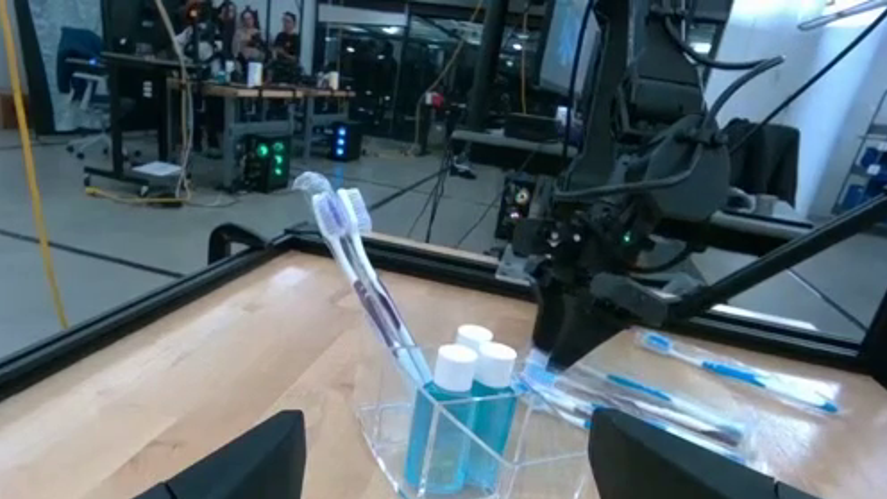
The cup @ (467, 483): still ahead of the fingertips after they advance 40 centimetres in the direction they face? no
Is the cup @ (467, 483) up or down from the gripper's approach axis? down
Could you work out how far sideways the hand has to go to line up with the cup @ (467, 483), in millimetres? 36 millimetres to the right
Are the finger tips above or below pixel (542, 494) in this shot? above
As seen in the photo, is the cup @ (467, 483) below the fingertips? yes
